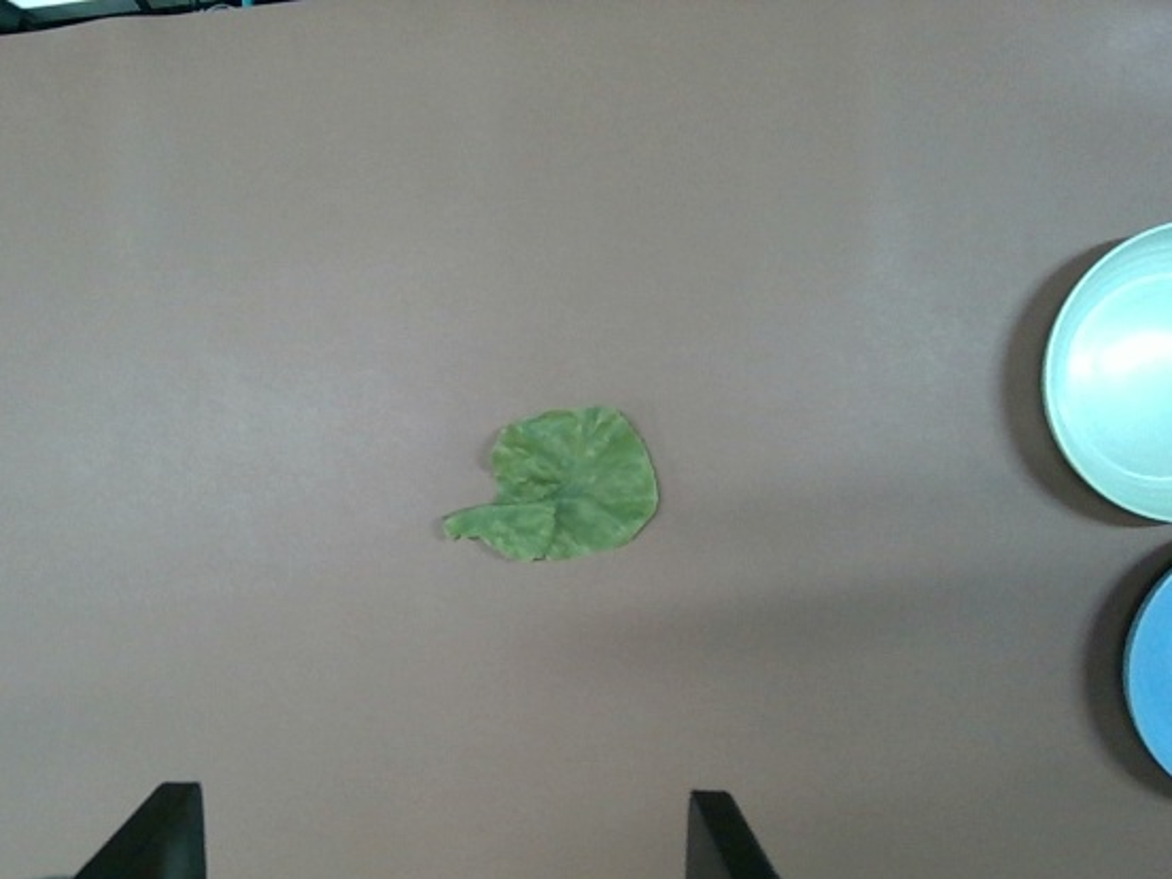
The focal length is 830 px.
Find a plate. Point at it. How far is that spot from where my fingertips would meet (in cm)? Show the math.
Where the fingertips would meet: at (447, 829), depth: about 16.4 cm
Plate: at (1109, 359), depth: about 55.1 cm
Forward = object depth - fingertip depth = 55.1 - 16.4 = 38.7 cm
Right of the fingertips: about 42.3 cm
Down from the fingertips: about -17.0 cm
Straight-line distance = sqrt(forward^2 + right^2 + down^2) = sqrt(38.7^2 + 42.3^2 + (-17.0)^2) = 59.8 cm
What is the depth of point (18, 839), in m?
0.59
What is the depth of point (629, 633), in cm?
57.5
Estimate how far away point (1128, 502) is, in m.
0.54
